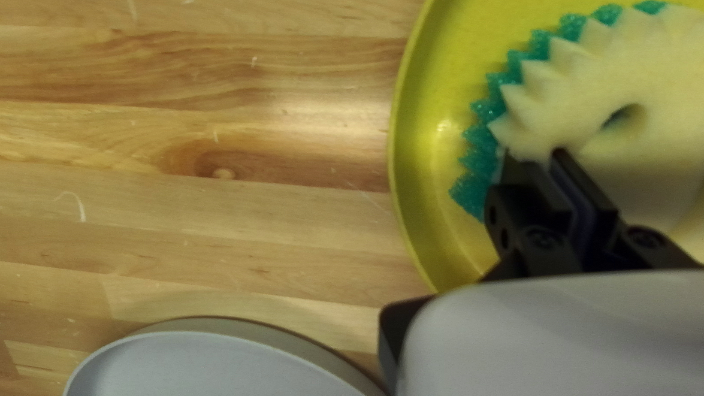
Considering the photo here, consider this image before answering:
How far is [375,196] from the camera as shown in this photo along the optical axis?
0.215 meters

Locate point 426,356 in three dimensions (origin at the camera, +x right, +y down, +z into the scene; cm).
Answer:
(1.1, 2.4, 7.0)

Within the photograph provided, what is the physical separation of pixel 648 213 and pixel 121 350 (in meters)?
0.297

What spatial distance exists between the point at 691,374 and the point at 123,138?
0.233 meters

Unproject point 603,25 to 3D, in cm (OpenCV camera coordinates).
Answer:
(7.8, -5.4, 14.1)

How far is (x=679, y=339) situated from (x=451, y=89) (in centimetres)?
13.1

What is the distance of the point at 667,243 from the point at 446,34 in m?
0.102

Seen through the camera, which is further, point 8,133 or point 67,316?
point 67,316

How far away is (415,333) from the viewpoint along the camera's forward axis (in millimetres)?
76

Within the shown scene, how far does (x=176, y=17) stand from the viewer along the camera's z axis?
191 millimetres

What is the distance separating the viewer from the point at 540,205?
0.123 meters

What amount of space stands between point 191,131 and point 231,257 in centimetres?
7.2

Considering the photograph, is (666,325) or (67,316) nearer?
(666,325)

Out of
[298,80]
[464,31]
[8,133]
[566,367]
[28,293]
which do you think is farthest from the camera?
[28,293]

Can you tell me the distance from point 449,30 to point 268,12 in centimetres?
7.3

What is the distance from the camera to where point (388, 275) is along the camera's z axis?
9.28 inches

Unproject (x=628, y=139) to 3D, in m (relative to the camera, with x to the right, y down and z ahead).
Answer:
(0.093, -0.020, 0.153)

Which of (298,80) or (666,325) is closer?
(666,325)

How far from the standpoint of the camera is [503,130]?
150mm

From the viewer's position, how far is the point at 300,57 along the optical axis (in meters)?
0.190

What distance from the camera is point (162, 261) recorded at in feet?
0.848

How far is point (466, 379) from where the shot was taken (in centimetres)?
6.6

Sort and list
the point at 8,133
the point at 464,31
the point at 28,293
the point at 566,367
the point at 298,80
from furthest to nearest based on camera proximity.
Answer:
the point at 28,293 > the point at 8,133 > the point at 298,80 > the point at 464,31 > the point at 566,367
